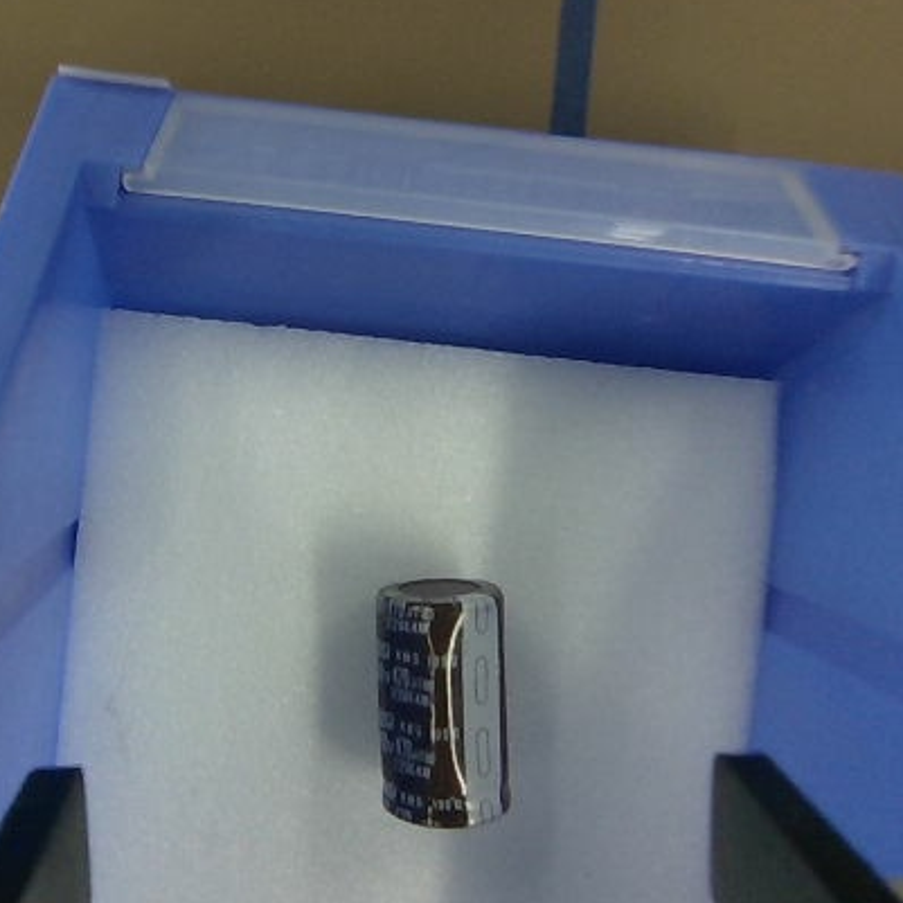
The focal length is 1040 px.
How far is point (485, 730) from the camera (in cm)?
24.3
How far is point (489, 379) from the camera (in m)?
0.268
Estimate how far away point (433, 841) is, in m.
0.269
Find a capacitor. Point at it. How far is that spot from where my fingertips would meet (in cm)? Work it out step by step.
Where the fingertips would meet: at (392, 785), depth ≈ 16.0 cm
Capacitor: at (440, 624), depth ≈ 24.0 cm
Forward = object depth − fingertip depth = 24.0 − 16.0 = 8.0 cm
Right of the fingertips ≈ 1.6 cm
Down from the fingertips ≈ -0.7 cm
Total distance = √(forward² + right² + down²) = √(8.0² + 1.6² + (-0.7)²) = 8.2 cm
